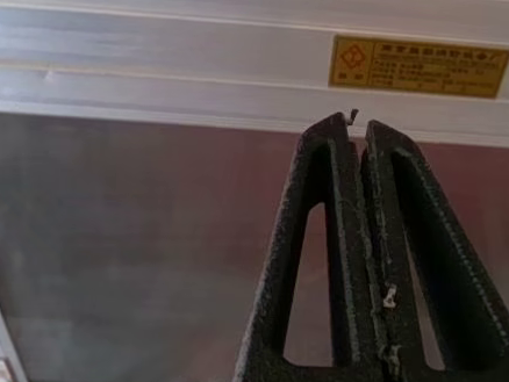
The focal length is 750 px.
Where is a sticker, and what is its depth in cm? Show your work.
Position in the image: (375, 65)
Opposite edges: (331, 60), (503, 73)
Span in the image = √((503 − 331)² + (73 − 60)²) = 172 px
Actual span ≈ 9.1 cm
Distance = focal length × actual span / span in the image = 750 × 9.1 / 172 = 39.7 cm
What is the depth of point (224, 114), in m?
0.426
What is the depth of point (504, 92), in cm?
40.7
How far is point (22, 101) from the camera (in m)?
0.427
